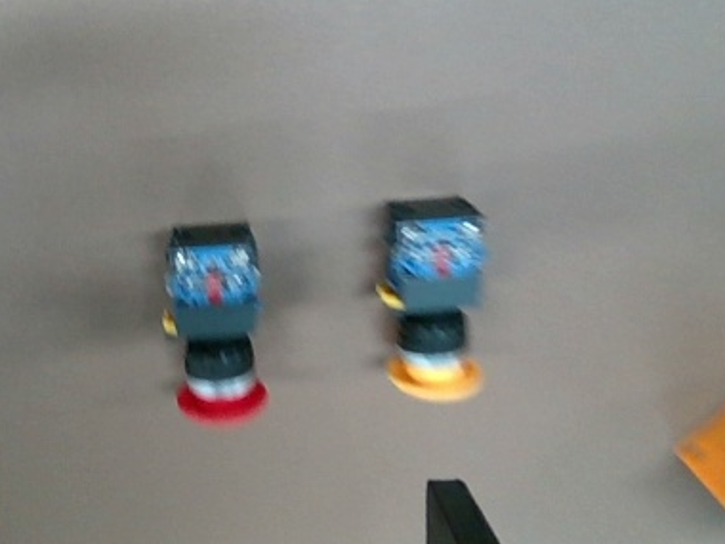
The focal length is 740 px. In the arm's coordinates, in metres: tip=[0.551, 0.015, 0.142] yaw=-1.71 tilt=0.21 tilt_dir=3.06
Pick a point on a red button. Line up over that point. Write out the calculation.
Red button: pixel (216, 319)
Where the gripper would land: (221, 278)
Offset right in the image ≈ -0.003 m
Offset up in the image ≈ -0.018 m
Image right, in the arm's axes = (cos(yaw), sin(yaw)) = (cos(-1.71), sin(-1.71)) = (-0.139, -0.990)
Image up, in the arm's axes = (-sin(yaw), cos(yaw)) = (0.990, -0.139)
Move = offset right * image right + offset up * image up = -0.003 * (-0.139, -0.990) + (-0.018) * (0.990, -0.139) = (-0.017, 0.005) m
Goal = tip + move = (0.551, 0.015) + (-0.017, 0.005) = (0.534, 0.020) m
Distance to move = sqrt((-0.017)^2 + 0.005^2) = 0.018 m
Lined up before moving (within 0.02 m)? 0.018 < 0.02, so yes
